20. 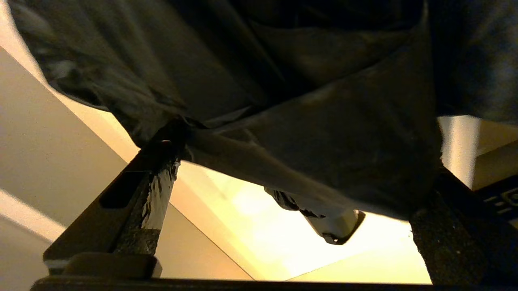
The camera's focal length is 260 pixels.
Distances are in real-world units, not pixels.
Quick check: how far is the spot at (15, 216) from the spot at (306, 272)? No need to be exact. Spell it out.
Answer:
twenty-eight centimetres
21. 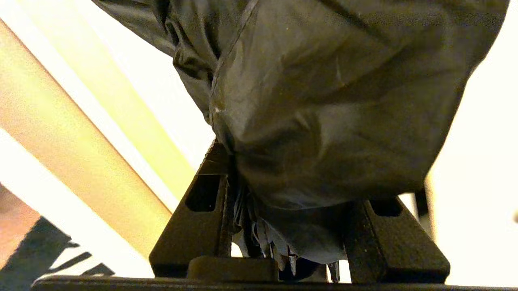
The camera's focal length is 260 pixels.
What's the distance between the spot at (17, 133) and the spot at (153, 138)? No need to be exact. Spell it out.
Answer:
eleven centimetres
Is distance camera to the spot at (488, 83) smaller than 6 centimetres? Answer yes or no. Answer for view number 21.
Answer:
no
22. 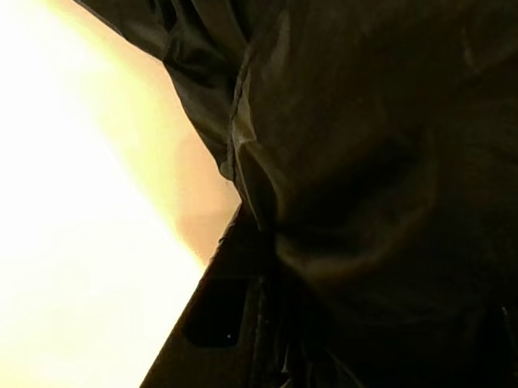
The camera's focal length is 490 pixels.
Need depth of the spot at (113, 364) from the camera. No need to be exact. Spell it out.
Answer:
twenty-eight centimetres
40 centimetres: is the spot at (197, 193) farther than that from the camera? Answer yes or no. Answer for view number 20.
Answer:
no
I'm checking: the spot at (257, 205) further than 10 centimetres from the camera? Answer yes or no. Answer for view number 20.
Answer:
yes
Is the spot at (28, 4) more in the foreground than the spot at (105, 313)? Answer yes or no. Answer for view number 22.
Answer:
yes
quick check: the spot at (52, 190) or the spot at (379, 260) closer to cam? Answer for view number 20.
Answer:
the spot at (52, 190)
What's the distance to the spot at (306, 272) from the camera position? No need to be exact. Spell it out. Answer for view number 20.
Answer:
thirty-one centimetres
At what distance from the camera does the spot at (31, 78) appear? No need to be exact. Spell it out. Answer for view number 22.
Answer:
twenty-five centimetres
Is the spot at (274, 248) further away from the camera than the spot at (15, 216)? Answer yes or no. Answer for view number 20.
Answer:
yes
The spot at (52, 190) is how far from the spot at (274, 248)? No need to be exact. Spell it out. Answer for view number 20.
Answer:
twenty centimetres
